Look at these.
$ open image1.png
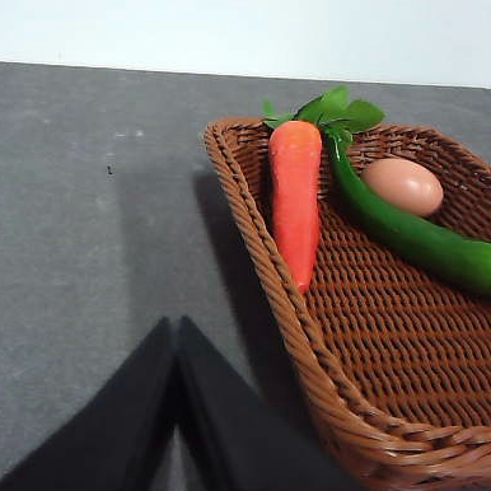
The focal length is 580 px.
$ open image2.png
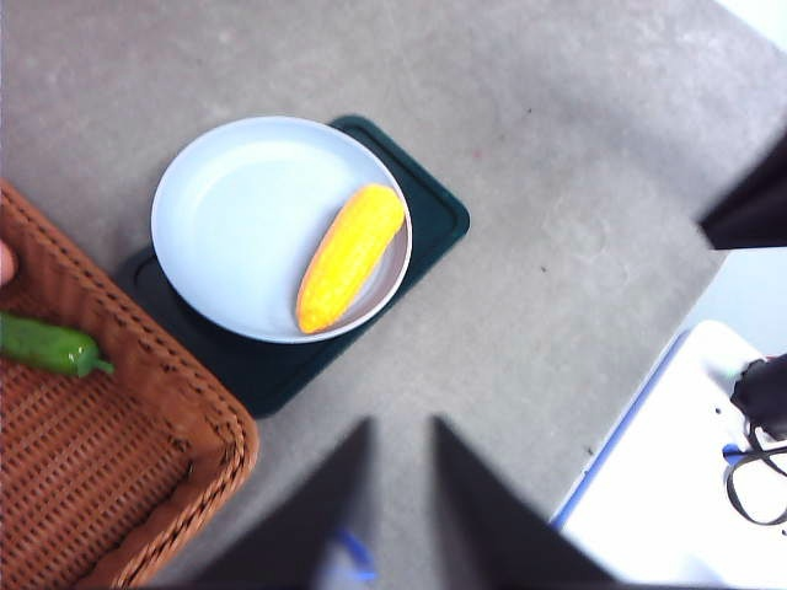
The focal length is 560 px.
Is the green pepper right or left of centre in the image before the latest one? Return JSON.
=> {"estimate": "right"}
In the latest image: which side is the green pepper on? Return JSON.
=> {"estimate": "left"}
